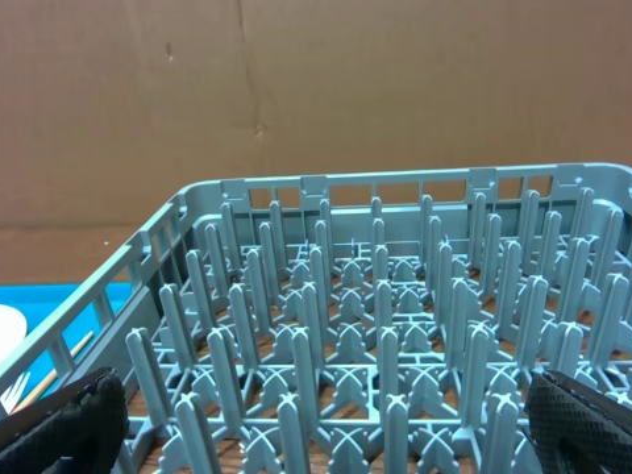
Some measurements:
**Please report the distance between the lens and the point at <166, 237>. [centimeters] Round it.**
43 cm.

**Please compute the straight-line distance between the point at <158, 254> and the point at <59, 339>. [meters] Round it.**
0.15 m.

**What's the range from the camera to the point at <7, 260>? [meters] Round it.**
0.60 m.

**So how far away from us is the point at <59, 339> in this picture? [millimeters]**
274 mm.

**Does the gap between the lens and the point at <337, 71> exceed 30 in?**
No.

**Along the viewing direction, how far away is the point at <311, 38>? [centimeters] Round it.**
53 cm.

